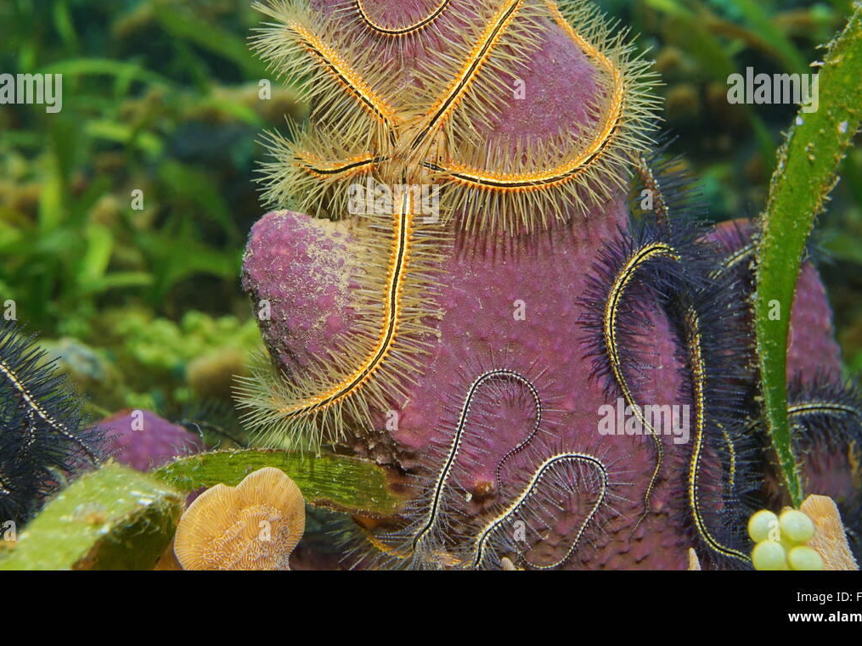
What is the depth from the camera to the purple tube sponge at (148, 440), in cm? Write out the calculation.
Edges: (93, 426), (203, 448)
Real span parallel to the image plane ≈ 3.3 cm
Apparent span = sqrt((203 - 93)^2 + (448 - 426)^2) = 112 px
Focal length ≈ 1780 px
Distance = focal length * real span / apparent span = 1780 * 3.3 / 112 = 52.4 cm
